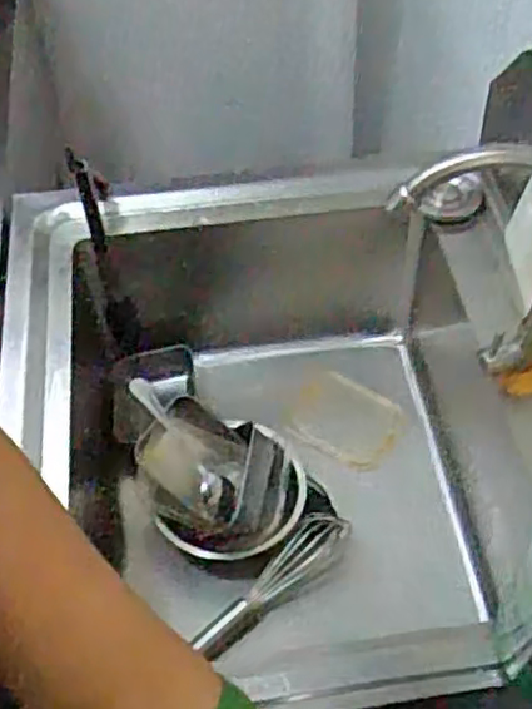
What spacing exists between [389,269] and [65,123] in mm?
861

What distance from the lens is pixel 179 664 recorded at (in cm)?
39.5

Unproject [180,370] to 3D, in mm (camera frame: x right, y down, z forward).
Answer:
(-110, 20, 1087)

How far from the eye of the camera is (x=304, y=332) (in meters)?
1.118

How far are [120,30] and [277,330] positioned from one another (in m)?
0.713

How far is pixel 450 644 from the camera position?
2.132 feet

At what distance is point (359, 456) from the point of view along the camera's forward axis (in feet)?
3.341

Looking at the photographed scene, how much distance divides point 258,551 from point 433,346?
1.270ft

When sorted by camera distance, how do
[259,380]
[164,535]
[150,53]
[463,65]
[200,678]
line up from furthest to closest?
[150,53]
[463,65]
[259,380]
[164,535]
[200,678]

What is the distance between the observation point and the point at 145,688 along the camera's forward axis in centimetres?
39.2

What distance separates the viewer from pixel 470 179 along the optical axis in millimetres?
930

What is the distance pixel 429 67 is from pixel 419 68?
0.172ft

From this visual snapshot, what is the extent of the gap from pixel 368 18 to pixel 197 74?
13.03 inches

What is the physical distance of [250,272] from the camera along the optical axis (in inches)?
40.64

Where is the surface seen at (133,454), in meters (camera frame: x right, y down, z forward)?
(-0.142, 0.107, 0.907)

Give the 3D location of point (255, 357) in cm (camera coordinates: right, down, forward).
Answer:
(-1.3, 0.4, 109.7)

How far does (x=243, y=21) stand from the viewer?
4.787ft

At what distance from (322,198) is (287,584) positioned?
1.427 feet

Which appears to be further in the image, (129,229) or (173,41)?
(173,41)

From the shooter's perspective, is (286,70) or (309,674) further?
(286,70)

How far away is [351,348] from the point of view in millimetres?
1121

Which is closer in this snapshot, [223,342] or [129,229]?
[129,229]

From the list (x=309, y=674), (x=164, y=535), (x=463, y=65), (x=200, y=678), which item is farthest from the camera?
(x=463, y=65)
